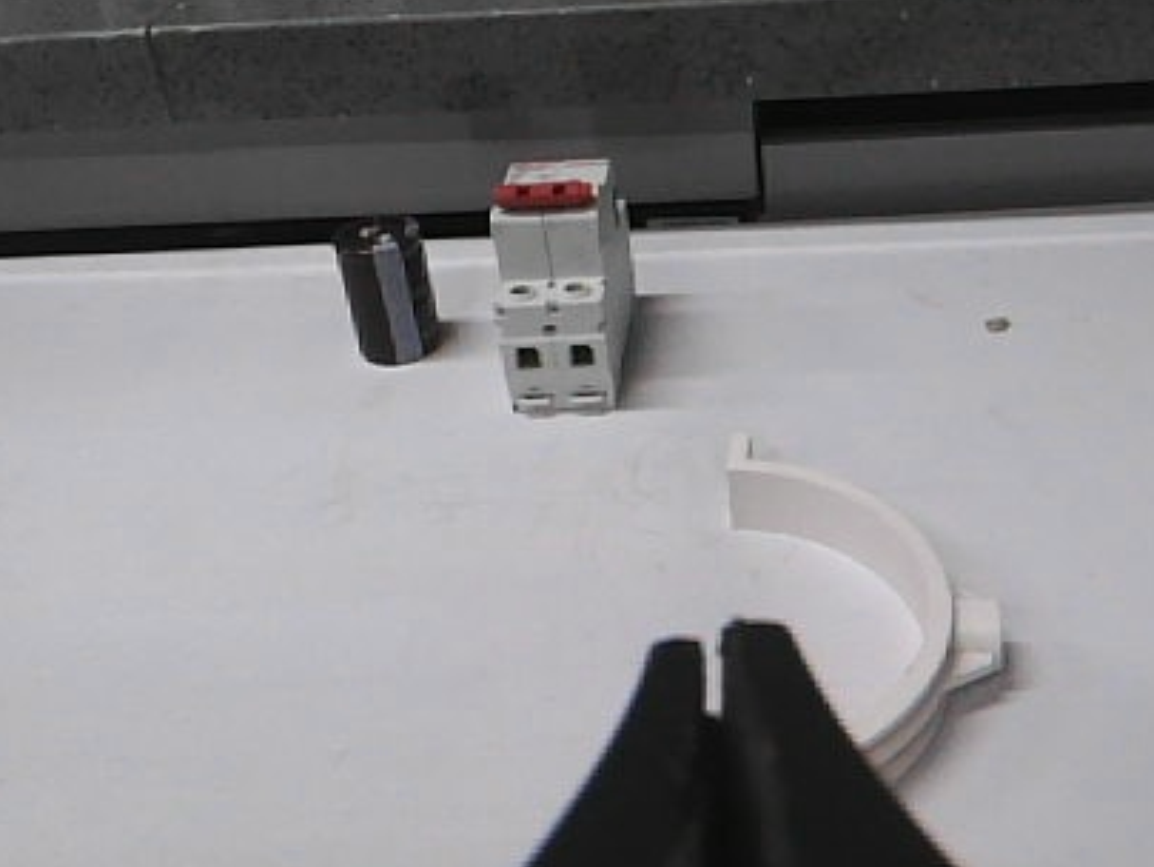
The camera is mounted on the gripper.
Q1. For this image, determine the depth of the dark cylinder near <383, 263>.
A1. 48.5 cm

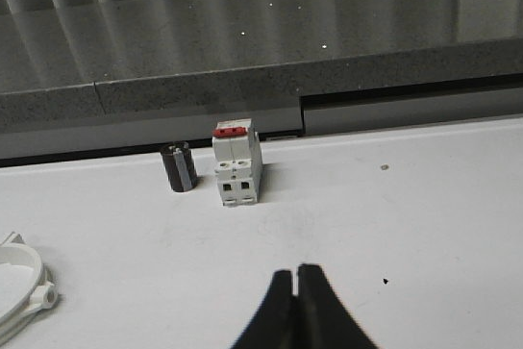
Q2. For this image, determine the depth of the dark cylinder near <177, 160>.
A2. 48.7 cm

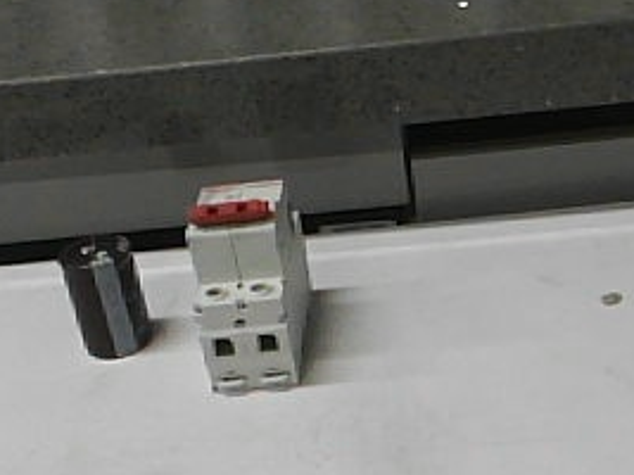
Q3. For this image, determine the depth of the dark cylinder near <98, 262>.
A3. 48.6 cm

